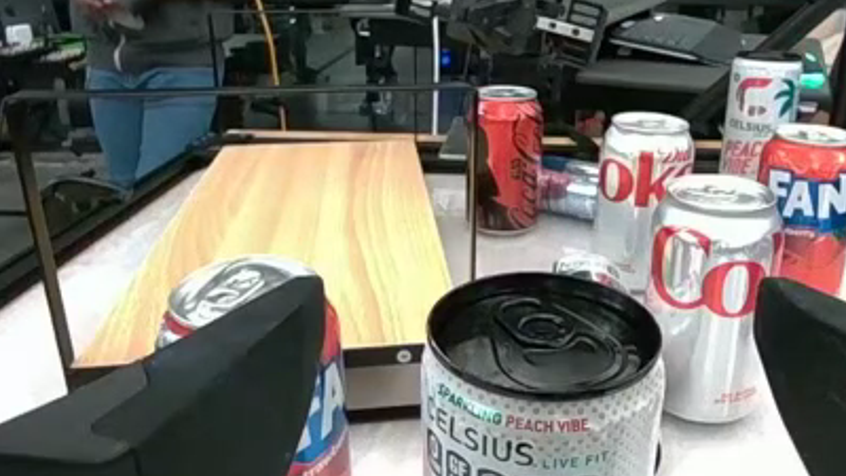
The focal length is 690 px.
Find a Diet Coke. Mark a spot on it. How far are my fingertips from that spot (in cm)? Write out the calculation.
Where the fingertips would meet: pixel (536, 305), depth ≈ 11.0 cm
Diet Coke: pixel (718, 227), depth ≈ 32.1 cm
Ahead = object depth − fingertip depth = 32.1 − 11.0 = 21.1 cm
Right of the fingertips ≈ 10.5 cm
Down from the fingertips ≈ 0.0 cm
Distance = √(ahead² + right² + down²) = √(21.1² + 10.5² + 0.0²) = 23.6 cm
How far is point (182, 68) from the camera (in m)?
1.74
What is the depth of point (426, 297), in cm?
39.6
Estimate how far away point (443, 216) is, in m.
0.64
